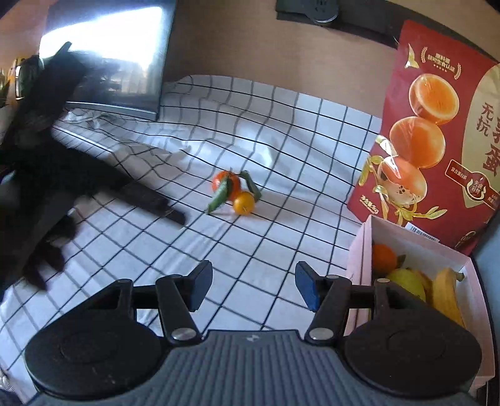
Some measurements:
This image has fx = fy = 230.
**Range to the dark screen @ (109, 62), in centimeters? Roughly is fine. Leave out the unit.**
35

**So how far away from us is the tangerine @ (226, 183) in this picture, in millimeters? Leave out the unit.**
318

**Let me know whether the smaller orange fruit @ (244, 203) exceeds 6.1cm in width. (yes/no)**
No

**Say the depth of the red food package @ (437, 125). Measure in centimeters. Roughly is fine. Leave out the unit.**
22

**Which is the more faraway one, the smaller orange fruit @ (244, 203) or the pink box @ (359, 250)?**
smaller orange fruit

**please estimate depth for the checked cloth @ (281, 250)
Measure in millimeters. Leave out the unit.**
297

